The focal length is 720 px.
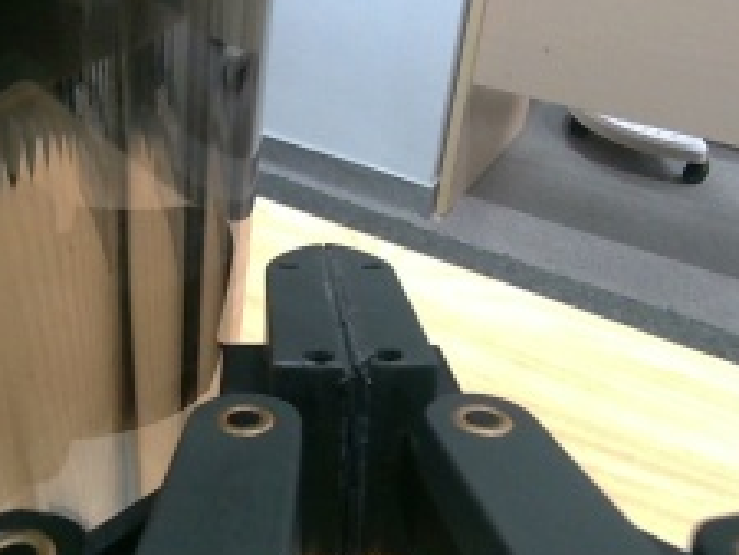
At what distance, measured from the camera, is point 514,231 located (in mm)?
1629

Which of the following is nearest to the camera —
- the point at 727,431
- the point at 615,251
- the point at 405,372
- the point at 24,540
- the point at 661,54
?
the point at 24,540

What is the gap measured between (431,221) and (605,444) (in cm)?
129.3

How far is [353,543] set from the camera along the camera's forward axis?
0.085 metres

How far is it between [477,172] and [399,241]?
0.353 m

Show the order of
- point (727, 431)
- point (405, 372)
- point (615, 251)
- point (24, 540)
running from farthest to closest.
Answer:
point (615, 251) > point (727, 431) > point (405, 372) > point (24, 540)

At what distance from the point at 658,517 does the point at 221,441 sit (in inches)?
11.94

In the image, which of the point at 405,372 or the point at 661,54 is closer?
the point at 405,372

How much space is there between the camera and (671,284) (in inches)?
59.88

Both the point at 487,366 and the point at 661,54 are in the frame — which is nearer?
the point at 487,366

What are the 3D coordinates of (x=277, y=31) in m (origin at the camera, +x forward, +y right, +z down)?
(1.591, -0.210, -0.560)

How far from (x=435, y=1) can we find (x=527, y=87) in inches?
9.61

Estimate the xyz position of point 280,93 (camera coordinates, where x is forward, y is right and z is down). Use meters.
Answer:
(1.674, -0.213, -0.438)

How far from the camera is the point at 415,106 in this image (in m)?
1.536

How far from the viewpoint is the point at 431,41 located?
1.449 metres

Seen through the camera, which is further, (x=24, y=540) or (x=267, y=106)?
(x=267, y=106)

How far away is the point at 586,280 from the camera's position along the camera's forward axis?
1.507m

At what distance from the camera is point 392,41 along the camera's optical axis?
58.36 inches

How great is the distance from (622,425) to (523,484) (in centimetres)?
32.4

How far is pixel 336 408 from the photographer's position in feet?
0.269

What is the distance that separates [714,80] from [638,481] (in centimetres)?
113.7

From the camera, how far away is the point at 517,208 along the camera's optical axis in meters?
1.710

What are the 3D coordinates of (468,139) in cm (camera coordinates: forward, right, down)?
(161.8, 21.0, -30.6)
